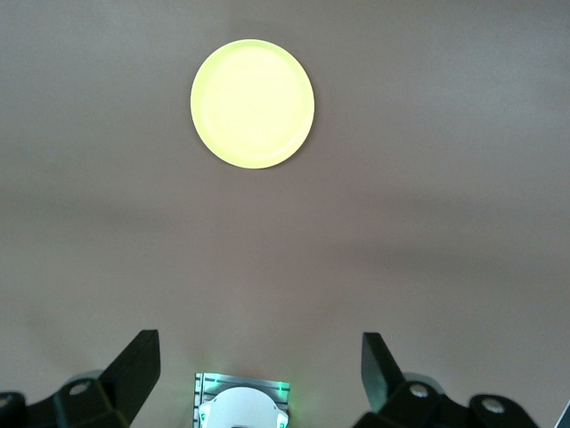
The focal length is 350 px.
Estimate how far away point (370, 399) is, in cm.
13.3
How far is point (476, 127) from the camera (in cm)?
52.9
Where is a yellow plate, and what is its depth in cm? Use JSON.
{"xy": [253, 103], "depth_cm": 52.4}
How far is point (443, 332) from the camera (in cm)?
64.6
